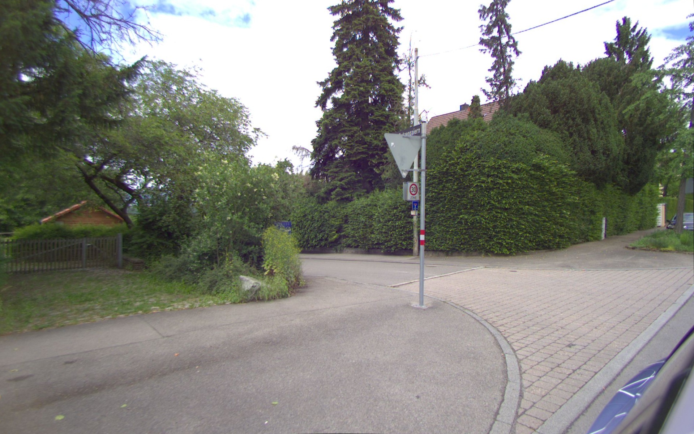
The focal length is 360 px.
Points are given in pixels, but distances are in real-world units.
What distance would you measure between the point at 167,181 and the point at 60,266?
513cm

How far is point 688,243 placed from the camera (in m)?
13.2

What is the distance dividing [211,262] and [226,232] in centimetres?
143

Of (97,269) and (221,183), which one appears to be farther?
(97,269)

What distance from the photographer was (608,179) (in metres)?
18.0

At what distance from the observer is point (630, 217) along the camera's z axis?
2127 cm

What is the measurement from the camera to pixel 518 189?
47.0 feet

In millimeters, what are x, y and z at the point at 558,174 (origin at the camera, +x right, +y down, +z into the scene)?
(8793, -1501, 14596)

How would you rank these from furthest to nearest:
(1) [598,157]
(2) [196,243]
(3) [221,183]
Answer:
(1) [598,157] > (2) [196,243] > (3) [221,183]

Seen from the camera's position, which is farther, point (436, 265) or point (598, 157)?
point (598, 157)

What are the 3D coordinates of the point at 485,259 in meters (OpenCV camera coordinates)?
(5.51, 1.72, 13.76)

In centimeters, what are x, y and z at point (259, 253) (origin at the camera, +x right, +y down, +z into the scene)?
(-191, 89, 827)

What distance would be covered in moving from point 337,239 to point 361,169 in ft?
14.9

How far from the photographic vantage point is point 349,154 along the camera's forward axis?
2164 cm

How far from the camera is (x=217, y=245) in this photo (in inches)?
335

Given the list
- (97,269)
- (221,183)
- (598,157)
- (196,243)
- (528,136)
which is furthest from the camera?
(598,157)

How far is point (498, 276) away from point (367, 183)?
13399 millimetres

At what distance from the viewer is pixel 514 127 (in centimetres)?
1494

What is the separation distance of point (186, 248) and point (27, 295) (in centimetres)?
322

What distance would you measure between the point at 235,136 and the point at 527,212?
12685 mm

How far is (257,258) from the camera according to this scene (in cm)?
859

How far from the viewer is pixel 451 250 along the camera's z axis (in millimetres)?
15713
